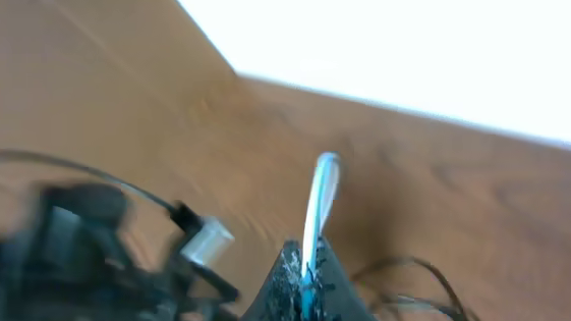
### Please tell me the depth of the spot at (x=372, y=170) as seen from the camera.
60.6 centimetres.

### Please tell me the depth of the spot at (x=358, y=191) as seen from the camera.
59.6 centimetres.

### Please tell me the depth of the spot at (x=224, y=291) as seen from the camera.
39.1 centimetres.

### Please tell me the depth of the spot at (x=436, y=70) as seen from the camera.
48.5 centimetres.

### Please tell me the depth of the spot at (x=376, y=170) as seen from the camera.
60.2 centimetres.

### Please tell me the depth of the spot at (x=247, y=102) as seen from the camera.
94.0 centimetres.

